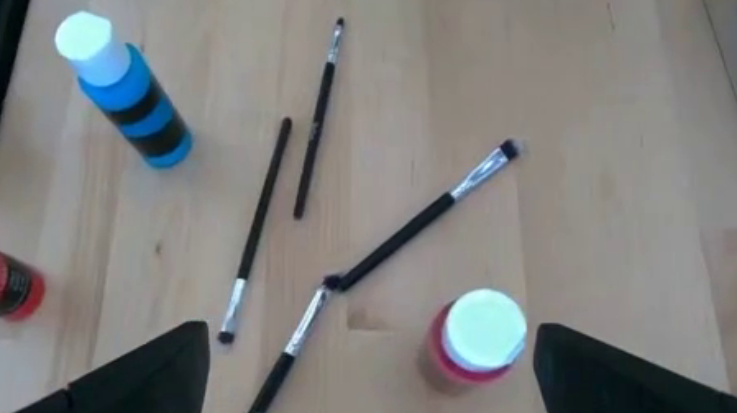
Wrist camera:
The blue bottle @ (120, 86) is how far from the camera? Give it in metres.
0.256 metres
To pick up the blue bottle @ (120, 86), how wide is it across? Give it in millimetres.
31 millimetres
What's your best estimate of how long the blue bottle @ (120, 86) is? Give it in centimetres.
10.1 centimetres
